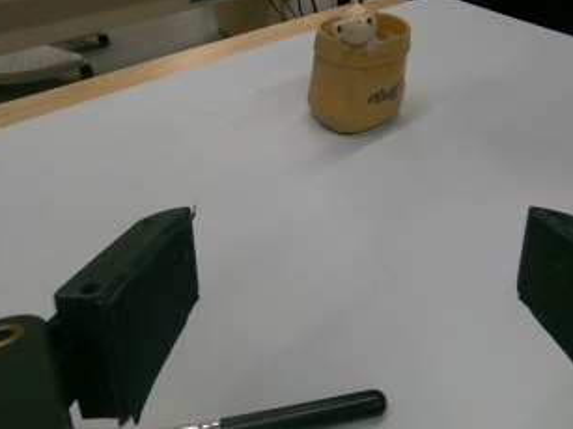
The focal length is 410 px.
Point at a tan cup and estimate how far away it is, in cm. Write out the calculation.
Location: (355, 97)
Opposite edges: (313, 66), (404, 78)
Size in the image = √((404 − 313)² + (78 − 66)²) = 92 px
Physical size ≈ 7.6 cm
Depth = focal length × physical size / size in the image = 410 × 7.6 / 92 = 33.9 cm
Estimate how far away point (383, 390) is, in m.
0.193
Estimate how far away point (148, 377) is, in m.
0.075
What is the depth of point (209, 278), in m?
0.241
